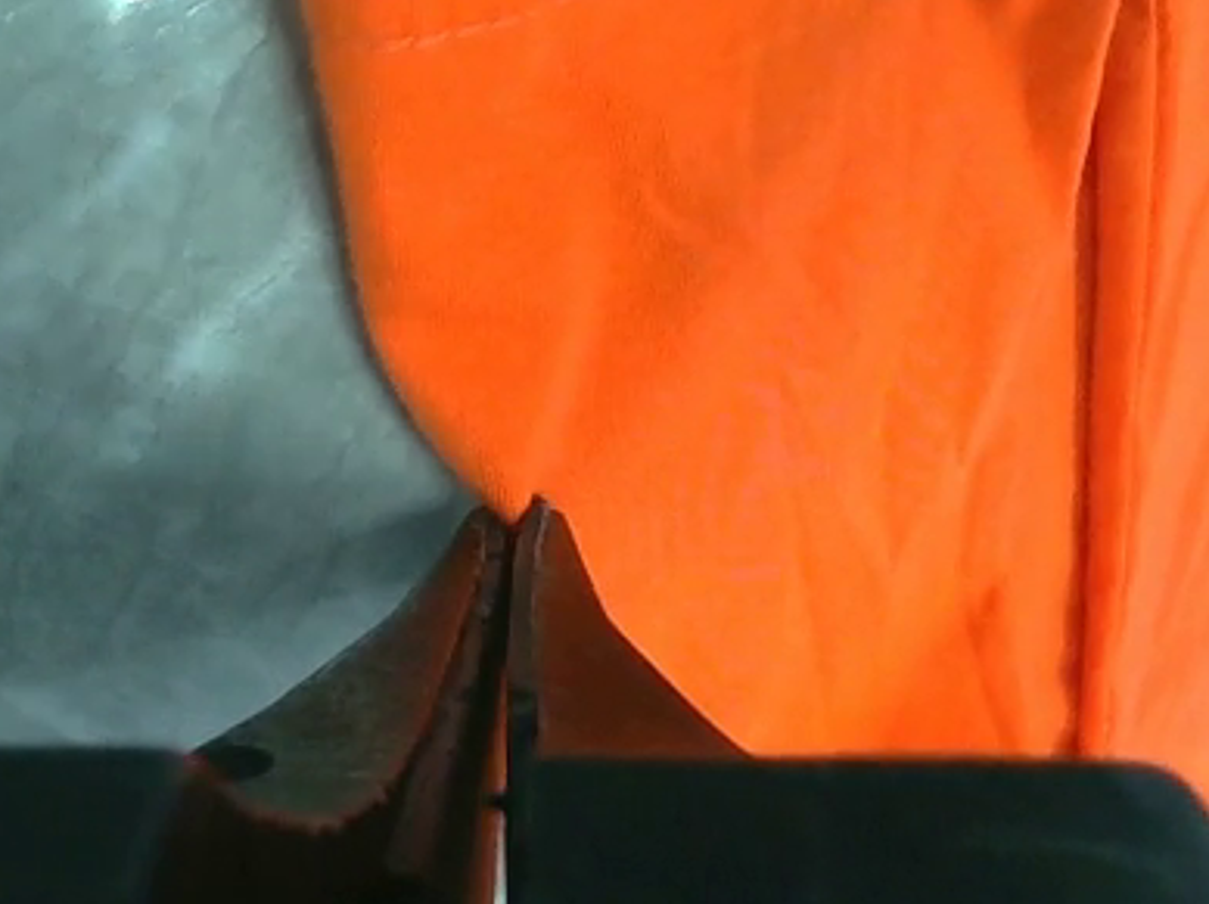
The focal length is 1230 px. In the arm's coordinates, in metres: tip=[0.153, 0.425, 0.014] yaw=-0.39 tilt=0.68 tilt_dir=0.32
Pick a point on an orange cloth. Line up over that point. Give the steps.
Orange cloth: at (915, 85)
Going straight down, the gripper lands at: (504, 527)
Error right in the image ~ 0.059 m
Error up in the image ~ 0.048 m
Image right, in the arm's axes = (cos(yaw), sin(yaw)) = (cos(-0.39), sin(-0.39)) = (0.925, -0.380)
Image up, in the arm's axes = (-sin(yaw), cos(yaw)) = (0.380, 0.925)
Move = error right * image right + error up * image up = 0.059 * (0.925, -0.380) + 0.048 * (0.380, 0.925) = (0.073, 0.022) m
Target = tip + move = (0.153, 0.425) + (0.073, 0.022) = (0.226, 0.447) m
Distance to move = sqrt(0.073**2 + 0.022**2) = 0.076 m
Lined up before the move (within 0.02 m)? 0.076 >= 0.02, so no
